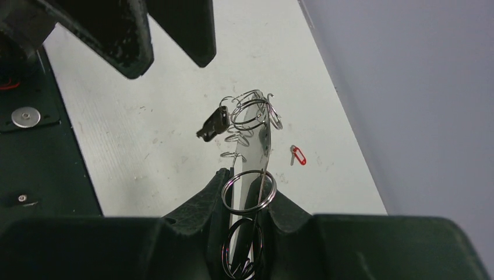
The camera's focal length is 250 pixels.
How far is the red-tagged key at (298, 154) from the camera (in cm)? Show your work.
Physical size: about 5.9 cm
Edges: (292, 145), (305, 165)
Apparent size = sqrt((305 - 292)^2 + (165 - 145)^2) = 24 px
Depth = focal length * physical size / apparent size = 250 * 5.9 / 24 = 61.5 cm
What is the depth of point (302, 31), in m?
0.784
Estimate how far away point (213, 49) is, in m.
0.155
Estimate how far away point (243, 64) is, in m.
0.602
